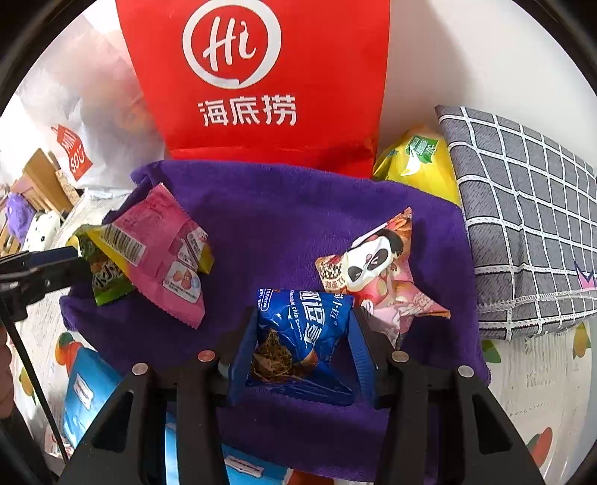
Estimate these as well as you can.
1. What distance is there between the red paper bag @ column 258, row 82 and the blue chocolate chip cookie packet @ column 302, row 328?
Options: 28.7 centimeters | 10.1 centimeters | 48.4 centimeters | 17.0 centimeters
17.0 centimeters
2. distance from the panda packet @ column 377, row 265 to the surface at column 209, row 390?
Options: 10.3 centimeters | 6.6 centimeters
10.3 centimeters
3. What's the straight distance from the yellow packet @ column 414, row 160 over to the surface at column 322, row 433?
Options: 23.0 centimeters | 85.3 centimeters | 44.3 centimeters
23.0 centimeters
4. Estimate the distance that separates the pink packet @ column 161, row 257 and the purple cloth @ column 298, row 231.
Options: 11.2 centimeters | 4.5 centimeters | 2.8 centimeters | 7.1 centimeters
11.2 centimeters
